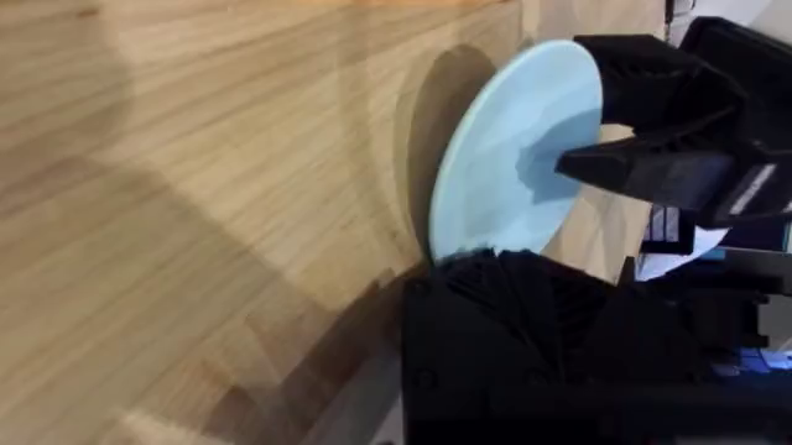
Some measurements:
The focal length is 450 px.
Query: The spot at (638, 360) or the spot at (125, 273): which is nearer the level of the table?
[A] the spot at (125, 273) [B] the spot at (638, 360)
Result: A
